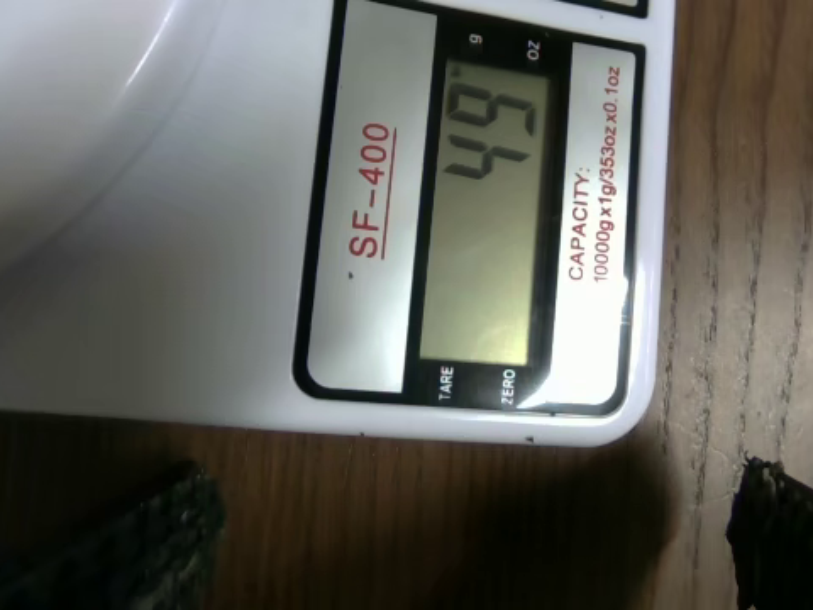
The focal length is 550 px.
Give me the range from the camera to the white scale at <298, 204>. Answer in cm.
9.0
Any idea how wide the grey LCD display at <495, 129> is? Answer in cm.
1.8
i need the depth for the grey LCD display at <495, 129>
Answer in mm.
97
